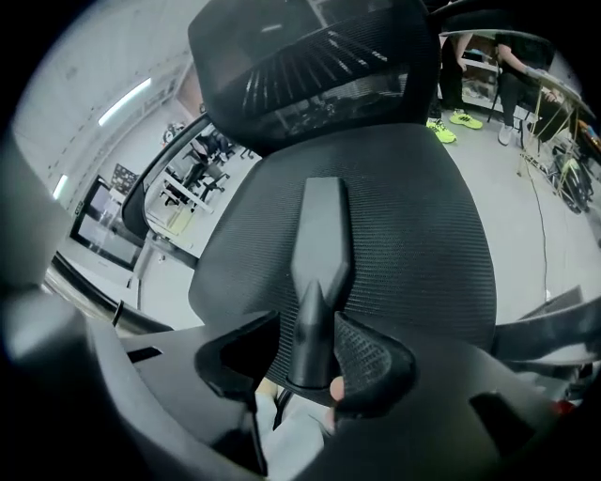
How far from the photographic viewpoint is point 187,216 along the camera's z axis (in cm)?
203.5

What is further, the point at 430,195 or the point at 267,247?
the point at 267,247

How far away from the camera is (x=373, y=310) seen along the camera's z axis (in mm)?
112

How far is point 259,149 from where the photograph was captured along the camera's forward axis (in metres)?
0.362

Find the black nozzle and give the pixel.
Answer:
[318, 244]

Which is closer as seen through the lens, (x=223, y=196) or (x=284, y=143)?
(x=284, y=143)

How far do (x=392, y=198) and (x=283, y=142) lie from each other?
1.075ft

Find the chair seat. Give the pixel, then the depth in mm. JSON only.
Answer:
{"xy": [423, 254], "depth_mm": 111}

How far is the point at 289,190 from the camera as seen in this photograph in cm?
24.0

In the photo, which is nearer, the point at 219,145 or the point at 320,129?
the point at 320,129

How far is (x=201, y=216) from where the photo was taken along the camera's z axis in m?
1.853

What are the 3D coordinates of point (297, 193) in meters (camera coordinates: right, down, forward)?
(-0.011, -0.084, 0.226)

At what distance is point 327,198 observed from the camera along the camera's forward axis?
0.167 metres

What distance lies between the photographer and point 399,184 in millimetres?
152

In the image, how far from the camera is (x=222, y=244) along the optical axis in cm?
26.5

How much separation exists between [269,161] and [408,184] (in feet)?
1.109

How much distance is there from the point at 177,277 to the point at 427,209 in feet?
7.673

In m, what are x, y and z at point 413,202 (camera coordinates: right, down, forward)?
(0.125, -0.048, 0.135)

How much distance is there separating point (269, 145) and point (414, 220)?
39.3 centimetres
